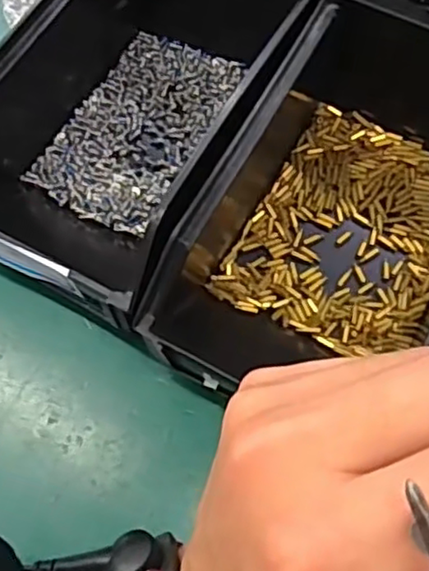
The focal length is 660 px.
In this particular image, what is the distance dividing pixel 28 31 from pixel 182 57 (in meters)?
0.097

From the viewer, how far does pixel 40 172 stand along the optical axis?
31.9 cm

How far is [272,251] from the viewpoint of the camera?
307 mm

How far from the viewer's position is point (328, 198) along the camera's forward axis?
1.040 feet

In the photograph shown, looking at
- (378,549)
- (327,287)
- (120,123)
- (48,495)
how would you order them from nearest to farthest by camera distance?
(378,549)
(48,495)
(327,287)
(120,123)

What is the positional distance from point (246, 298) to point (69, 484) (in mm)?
108

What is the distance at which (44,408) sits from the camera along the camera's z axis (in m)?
0.286

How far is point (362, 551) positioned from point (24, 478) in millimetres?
191

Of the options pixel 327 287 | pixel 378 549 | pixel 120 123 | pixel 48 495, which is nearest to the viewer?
pixel 378 549

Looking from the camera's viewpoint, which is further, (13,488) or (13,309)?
(13,309)

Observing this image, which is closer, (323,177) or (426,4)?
(426,4)

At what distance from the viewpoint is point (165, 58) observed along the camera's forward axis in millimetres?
349

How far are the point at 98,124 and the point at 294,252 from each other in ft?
0.393

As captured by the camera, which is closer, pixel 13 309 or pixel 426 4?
pixel 426 4

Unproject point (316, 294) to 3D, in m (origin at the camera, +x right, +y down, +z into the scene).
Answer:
(0.046, 0.004, 0.299)

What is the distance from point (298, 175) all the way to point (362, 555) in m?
0.227

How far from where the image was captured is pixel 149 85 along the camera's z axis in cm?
34.3

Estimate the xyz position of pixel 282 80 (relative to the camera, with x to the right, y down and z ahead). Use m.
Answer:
(0.027, -0.083, 0.262)

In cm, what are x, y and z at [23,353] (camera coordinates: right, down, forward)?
(-8.6, 3.0, 29.7)

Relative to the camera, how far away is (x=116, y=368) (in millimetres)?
291

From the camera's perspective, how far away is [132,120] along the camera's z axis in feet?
1.100

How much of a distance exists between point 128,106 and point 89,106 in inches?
0.78

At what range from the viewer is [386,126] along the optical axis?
0.331 m
